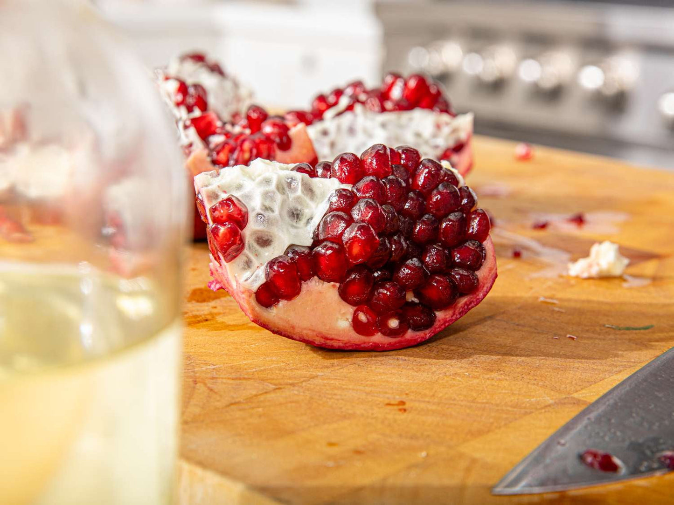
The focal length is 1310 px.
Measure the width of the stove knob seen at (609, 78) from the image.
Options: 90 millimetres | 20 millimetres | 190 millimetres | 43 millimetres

43 millimetres

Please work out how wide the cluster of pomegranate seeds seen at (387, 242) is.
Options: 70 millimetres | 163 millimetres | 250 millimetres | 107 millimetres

70 millimetres

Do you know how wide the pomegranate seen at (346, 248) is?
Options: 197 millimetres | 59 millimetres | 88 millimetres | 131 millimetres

88 millimetres

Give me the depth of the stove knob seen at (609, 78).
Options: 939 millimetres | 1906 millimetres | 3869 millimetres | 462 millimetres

939 millimetres

